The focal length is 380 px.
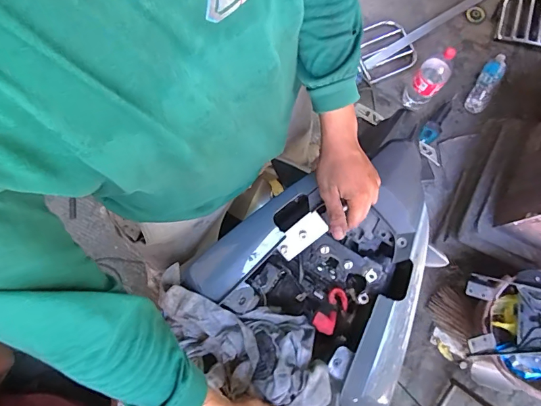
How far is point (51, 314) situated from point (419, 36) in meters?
1.73

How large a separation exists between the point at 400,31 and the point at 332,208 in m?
1.42

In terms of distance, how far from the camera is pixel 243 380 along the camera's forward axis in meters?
0.59

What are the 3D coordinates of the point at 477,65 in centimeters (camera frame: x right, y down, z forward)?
(85.1, -56.7, 158.5)

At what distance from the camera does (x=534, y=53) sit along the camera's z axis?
5.222 ft

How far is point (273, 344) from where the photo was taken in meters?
0.59

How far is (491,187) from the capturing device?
1338 mm

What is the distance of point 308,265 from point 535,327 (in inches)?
32.86

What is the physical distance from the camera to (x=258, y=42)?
13.27 inches

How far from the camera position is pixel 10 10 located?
17.9 cm

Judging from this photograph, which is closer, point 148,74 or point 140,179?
point 148,74

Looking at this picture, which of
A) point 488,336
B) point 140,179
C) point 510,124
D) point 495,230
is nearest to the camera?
point 140,179

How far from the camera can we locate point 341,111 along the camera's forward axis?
1.677 feet

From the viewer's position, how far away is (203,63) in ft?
0.99

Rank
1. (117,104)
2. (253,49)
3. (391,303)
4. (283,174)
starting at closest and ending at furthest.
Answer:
(117,104), (253,49), (391,303), (283,174)

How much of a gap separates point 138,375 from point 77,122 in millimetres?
284

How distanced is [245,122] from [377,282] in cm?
34.4

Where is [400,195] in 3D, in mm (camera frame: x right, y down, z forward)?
(195, -11, 579)

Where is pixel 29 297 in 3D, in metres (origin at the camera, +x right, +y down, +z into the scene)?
(-0.186, 0.073, 0.297)

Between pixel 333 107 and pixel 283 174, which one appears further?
pixel 283 174

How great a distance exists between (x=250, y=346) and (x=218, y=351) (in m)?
0.05

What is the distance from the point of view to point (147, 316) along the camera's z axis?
1.437ft
